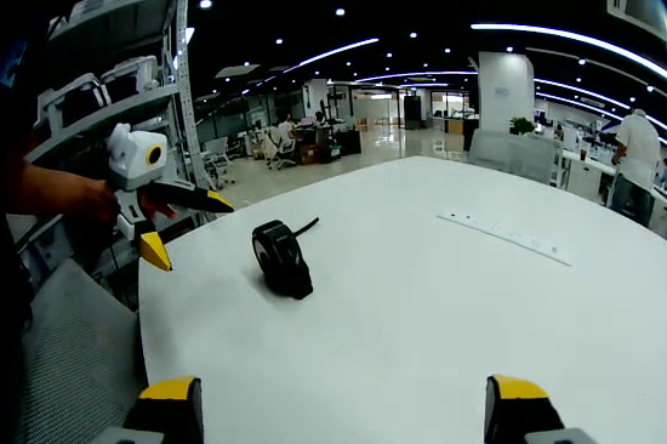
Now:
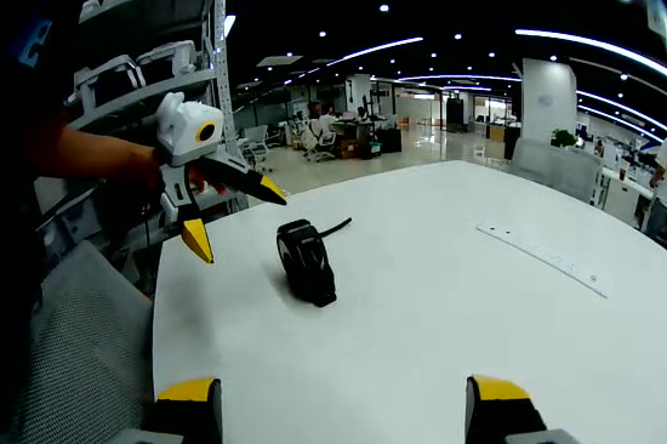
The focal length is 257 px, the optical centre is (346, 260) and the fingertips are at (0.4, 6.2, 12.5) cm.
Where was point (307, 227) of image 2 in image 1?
[280, 226]
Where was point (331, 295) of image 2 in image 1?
[308, 287]
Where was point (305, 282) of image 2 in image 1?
[281, 278]
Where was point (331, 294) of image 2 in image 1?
[308, 286]
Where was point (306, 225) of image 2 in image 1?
[279, 224]
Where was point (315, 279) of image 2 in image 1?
[292, 274]
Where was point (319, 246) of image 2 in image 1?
[293, 243]
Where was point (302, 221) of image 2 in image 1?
[275, 221]
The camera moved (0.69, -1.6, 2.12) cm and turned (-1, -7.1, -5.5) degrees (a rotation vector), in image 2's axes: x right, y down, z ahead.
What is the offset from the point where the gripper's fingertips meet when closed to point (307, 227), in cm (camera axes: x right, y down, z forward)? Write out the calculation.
Match in image 1: (280, 226)
Lens distortion: too large to triangulate
Depth by eye: about 30.9 cm
Right of the camera = (x - centre x) * depth / focal length = (307 - 346) * 30.9 / 257 = -4.7 cm
Down from the camera = (y - centre y) * depth / focal length = (227 - 260) * 30.9 / 257 = -4.0 cm
Offset = (right, down, depth) - fingertips = (-4.7, -4.0, 30.9) - (0.4, 6.2, 12.5) = (-5.1, -10.2, 18.4) cm
Between the fingers? no
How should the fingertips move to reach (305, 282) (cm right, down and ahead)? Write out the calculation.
Match in image 1: (281, 278)
Lens distortion: small
Corrected for the turn = (281, 278) rotated by (1, 7.1, 5.5) degrees = (313, 268)
Shift in y = 268 - 282 = -14 px
Pixels from centre = 268 - 260 = 8 px
Depth = (focal length * move down - pixels from centre * move ahead) / shift = (257 * (-1.6) - 8 * 2.12) / (-14) = (-411.2 - 16.96) / (-14) = -428.16 / (-14) = 30.6 cm
Right of the camera = (x - centre x) * depth / focal length = (305 - 346) * 30.6 / 257 = -4.9 cm
Down from the camera = (y - centre y) * depth / focal length = (282 - 260) * 30.6 / 257 = 2.6 cm
Offset = (right, down, depth) - fingertips = (-4.9, 2.6, 30.6) - (0.4, 6.2, 12.5) = (-5.3, -3.6, 18.1) cm
Between the fingers? no
